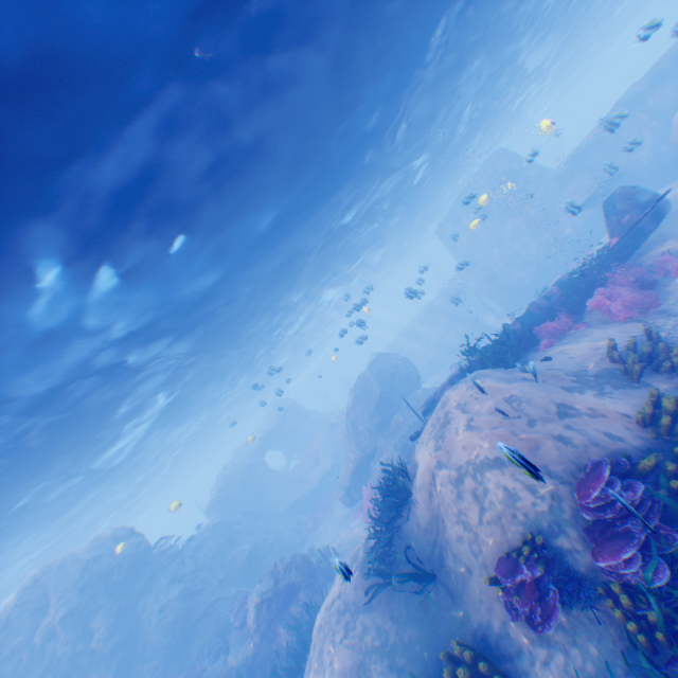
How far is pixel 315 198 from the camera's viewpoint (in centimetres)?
1484

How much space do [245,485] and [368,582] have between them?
2146 centimetres

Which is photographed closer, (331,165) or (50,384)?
(50,384)

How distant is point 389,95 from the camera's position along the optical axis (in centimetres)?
1302

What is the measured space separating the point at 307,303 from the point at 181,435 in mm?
16021

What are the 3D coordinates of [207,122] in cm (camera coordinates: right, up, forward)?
(-310, 510, 797)

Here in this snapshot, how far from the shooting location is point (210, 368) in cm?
2152

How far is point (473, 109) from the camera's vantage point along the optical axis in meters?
21.6

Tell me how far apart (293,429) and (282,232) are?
999 inches

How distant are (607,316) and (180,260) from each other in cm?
1330

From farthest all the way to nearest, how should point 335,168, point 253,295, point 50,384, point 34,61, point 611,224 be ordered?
point 253,295
point 335,168
point 611,224
point 50,384
point 34,61

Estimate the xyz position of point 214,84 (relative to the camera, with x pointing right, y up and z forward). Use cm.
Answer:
(-272, 556, 739)

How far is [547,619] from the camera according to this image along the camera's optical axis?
5207 millimetres

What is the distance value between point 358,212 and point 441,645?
1920cm

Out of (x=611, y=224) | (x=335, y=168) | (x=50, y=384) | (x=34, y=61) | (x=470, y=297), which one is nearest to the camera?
(x=34, y=61)

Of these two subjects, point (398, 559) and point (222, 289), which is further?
point (222, 289)

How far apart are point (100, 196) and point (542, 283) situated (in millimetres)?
28988

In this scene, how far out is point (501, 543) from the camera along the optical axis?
6512mm

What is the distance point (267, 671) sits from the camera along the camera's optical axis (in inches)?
460

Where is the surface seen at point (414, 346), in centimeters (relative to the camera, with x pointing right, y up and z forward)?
(817, -86, 3656)

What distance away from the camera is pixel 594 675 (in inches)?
196

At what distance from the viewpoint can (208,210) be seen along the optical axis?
1029 centimetres

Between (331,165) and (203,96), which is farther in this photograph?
(331,165)
